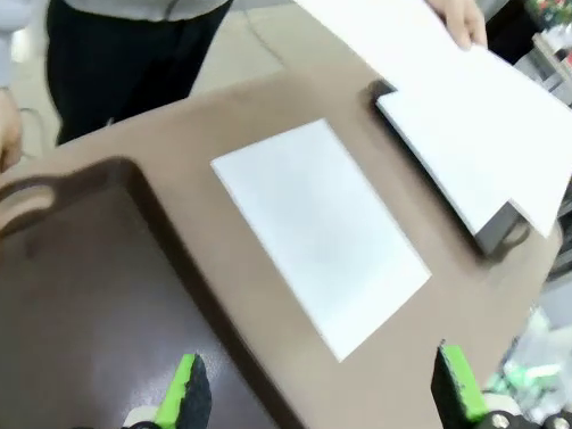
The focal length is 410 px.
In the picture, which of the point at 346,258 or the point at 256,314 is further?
the point at 346,258

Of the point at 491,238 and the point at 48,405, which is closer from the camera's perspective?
the point at 48,405

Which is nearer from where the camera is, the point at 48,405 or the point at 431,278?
the point at 48,405

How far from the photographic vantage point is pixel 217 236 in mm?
481

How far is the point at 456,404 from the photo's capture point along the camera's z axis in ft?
0.347

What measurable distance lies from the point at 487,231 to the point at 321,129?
36.1 centimetres

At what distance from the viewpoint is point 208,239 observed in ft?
1.556

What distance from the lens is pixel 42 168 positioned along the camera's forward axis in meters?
0.417

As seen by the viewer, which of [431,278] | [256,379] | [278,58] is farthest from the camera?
[278,58]

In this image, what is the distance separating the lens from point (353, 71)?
73.4 centimetres

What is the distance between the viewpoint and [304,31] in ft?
7.341

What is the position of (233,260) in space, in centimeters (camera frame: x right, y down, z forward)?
(-6.2, 5.3, 47.7)

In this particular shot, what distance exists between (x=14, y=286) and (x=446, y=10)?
544 mm

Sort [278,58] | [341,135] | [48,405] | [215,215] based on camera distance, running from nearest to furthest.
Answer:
1. [48,405]
2. [215,215]
3. [341,135]
4. [278,58]

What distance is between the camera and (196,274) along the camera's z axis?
16.59 inches

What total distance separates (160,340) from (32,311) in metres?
0.139

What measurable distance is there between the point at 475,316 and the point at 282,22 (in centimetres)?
207.6

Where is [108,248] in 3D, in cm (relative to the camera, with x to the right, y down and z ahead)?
(-19.1, 3.5, 41.3)

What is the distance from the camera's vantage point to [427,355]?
532mm

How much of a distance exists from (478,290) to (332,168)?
32.0cm

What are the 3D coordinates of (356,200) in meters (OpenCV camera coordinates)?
(0.103, -0.020, 0.597)

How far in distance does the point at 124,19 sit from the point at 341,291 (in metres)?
0.515

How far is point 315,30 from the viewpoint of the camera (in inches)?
89.96
